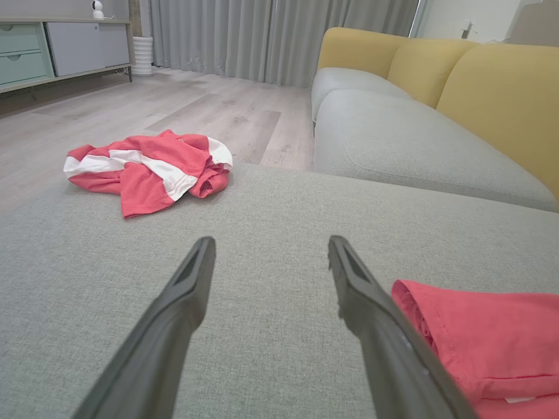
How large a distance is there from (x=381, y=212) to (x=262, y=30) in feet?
11.782

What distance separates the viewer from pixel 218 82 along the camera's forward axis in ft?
10.368

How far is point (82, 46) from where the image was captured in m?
1.951

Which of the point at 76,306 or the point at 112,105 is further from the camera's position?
the point at 112,105

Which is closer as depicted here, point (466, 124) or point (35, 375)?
point (35, 375)

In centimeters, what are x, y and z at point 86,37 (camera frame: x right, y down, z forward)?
(-138.2, -123.6, 197.9)

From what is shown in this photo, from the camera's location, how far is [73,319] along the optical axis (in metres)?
0.213

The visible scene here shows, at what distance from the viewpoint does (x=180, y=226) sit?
1.039 ft

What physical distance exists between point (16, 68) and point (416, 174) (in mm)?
2131

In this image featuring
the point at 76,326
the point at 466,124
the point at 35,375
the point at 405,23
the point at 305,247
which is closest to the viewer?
the point at 35,375

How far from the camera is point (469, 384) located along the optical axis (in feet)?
0.594

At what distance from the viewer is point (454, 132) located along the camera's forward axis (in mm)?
963

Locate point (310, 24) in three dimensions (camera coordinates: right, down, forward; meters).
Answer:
(0.340, -2.079, 3.250)

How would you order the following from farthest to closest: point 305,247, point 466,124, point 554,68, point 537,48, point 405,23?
point 405,23 → point 466,124 → point 537,48 → point 554,68 → point 305,247

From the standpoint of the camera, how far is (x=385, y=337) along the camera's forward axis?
6.6 centimetres

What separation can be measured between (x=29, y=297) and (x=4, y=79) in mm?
1965

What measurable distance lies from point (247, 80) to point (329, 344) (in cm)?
375.5

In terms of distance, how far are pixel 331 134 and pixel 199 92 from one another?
2033 millimetres

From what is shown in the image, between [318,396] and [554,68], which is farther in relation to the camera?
[554,68]

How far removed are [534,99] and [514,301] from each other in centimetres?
97.0

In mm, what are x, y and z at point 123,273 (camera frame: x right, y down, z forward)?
(-144, 59, 253)

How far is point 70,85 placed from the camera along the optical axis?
2270 millimetres

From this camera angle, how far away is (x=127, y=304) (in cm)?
23.0
